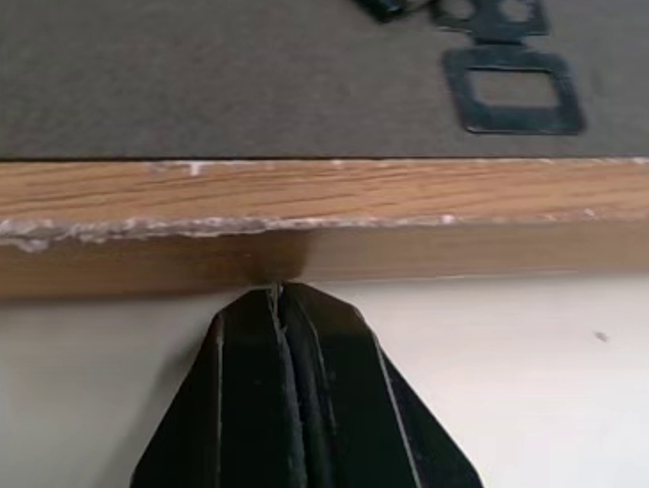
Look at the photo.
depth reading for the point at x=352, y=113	9.4 cm
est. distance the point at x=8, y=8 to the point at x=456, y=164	6.2 cm
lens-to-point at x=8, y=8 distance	8.6 cm
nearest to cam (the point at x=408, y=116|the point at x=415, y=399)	The point at x=415, y=399
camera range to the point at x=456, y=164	9.5 cm
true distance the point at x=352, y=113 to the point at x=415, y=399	4.1 cm
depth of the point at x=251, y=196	8.3 cm
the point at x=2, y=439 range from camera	8.9 cm
